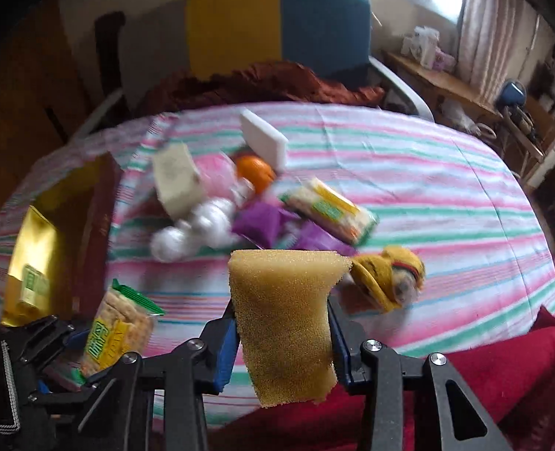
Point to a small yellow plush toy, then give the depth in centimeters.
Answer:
(391, 279), 18.3 centimeters

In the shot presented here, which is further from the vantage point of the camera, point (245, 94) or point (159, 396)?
point (245, 94)

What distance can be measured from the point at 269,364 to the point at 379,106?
693 mm

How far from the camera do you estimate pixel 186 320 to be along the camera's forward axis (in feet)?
0.682

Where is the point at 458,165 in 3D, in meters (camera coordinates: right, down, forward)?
(0.380, -0.135, 0.353)

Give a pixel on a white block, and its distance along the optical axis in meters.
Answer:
(264, 137), 0.293 meters

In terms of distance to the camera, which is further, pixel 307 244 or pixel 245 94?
pixel 245 94

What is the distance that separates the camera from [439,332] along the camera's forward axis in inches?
7.39

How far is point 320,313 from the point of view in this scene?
9.7 centimetres

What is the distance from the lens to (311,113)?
422 mm

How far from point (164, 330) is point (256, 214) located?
0.535 feet

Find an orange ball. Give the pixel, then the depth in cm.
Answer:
(256, 170), 27.1 cm

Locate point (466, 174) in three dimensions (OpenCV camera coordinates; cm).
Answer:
(38.8, -11.5, 34.0)

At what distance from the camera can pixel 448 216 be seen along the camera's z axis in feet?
0.925

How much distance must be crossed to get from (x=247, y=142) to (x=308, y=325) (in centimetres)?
31.3

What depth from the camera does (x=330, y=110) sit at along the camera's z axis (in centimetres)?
43.3

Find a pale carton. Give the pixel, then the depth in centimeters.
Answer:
(177, 179), 25.0 centimeters

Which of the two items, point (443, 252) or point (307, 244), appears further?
point (443, 252)

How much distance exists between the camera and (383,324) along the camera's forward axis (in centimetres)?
20.2

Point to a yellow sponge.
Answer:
[284,323]

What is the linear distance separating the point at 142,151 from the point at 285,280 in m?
0.425

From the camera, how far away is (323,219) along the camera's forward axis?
10.24 inches

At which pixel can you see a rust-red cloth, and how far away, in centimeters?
[265,84], 50.2 centimeters
